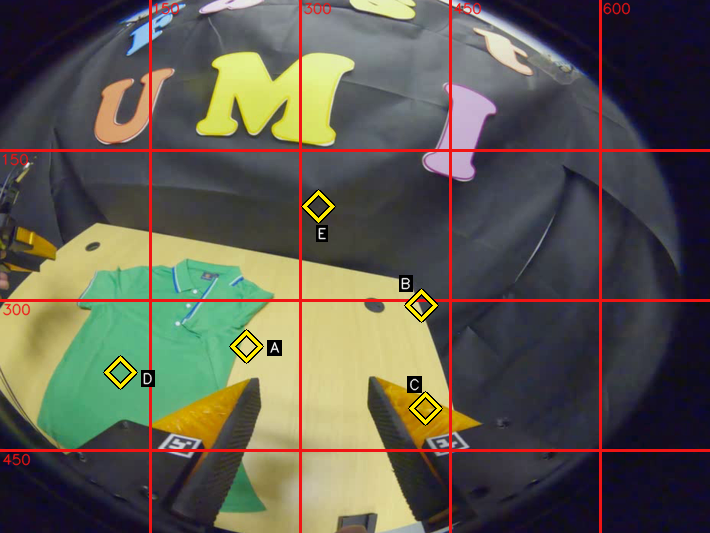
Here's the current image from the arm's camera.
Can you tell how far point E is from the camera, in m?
0.585 m
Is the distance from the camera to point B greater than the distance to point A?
Yes
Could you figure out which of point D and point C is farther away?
Point D
